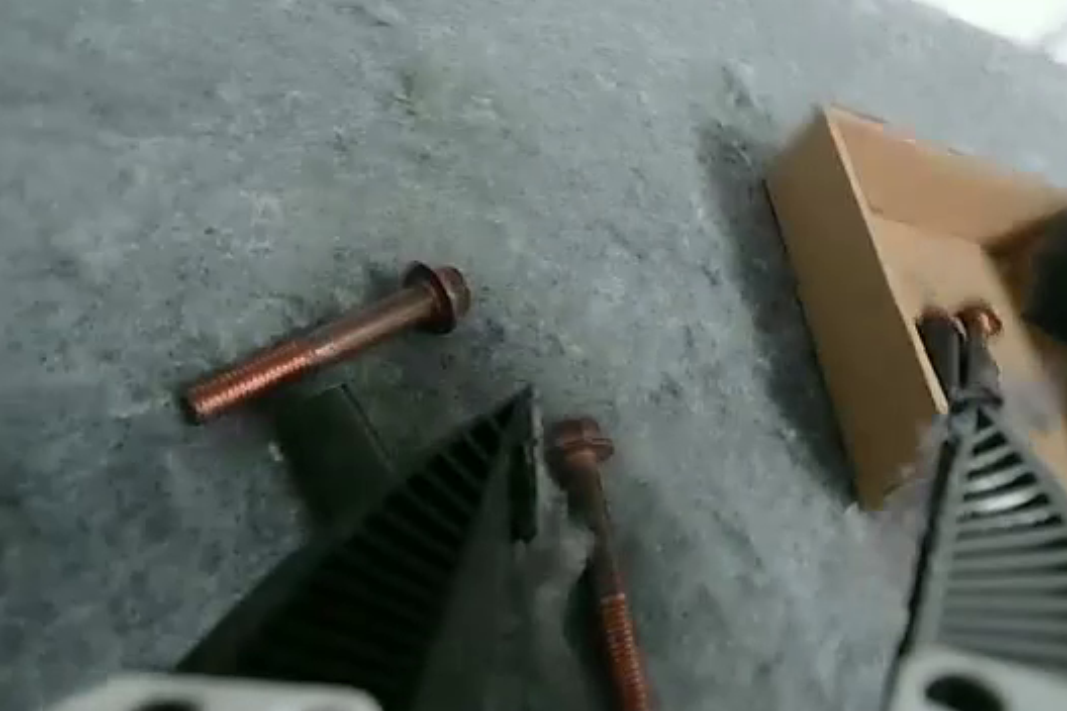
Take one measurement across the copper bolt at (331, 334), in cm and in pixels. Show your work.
Physical size ≈ 7.1 cm
Edges: (190, 386), (465, 285)
Size in pixels = √((465 - 190)² + (386 - 285)²) = 293 px
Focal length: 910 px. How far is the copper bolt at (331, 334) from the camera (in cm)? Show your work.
Depth = focal length · physical size / size in pixels = 910 · 7.1 / 293 = 22.1 cm
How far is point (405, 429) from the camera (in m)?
0.22
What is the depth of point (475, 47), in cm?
33.6
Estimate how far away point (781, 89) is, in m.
0.44
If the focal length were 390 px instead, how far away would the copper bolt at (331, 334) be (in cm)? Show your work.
Depth = focal length · physical size / size in pixels = 390 · 7.1 / 293 = 9.5 cm
